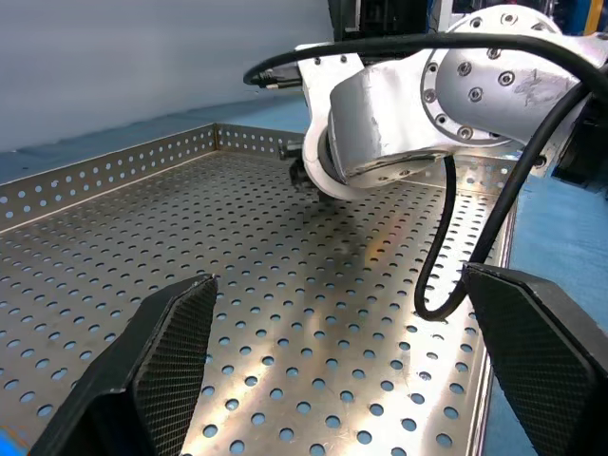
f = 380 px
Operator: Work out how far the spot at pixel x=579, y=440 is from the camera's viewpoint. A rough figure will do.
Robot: ~6 cm
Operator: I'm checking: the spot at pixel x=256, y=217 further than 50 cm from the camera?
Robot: nope
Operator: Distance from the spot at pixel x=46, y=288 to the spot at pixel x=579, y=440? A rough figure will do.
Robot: ~31 cm
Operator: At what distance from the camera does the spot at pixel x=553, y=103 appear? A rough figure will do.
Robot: ~16 cm
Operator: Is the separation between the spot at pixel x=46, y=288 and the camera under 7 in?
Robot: nope
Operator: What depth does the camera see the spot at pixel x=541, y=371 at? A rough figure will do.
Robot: ~7 cm
